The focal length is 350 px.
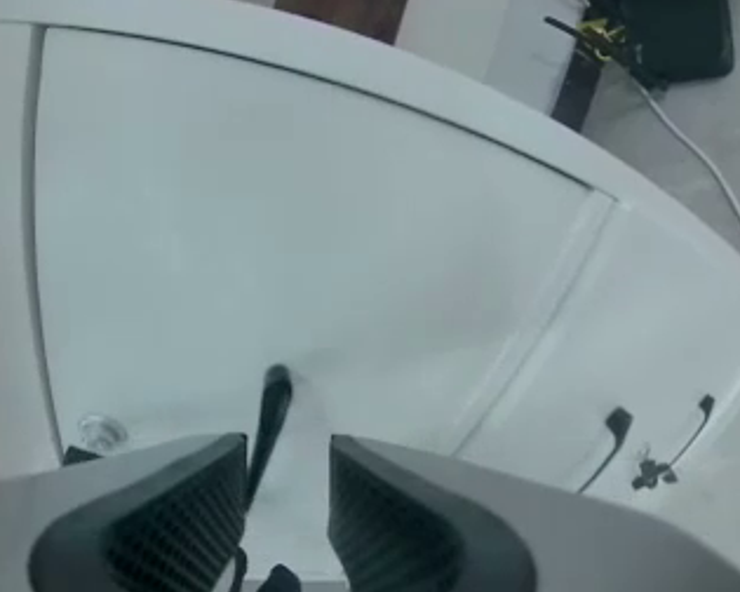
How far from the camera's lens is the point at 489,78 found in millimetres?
514

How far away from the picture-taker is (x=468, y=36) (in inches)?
17.75

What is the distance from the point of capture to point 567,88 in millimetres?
583

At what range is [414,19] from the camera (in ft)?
1.37

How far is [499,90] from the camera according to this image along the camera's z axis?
533 millimetres

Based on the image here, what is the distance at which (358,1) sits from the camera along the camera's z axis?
42.6 centimetres

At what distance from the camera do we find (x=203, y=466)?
0.08 meters

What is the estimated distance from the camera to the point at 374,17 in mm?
444

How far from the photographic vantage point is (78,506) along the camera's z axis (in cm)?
4.9
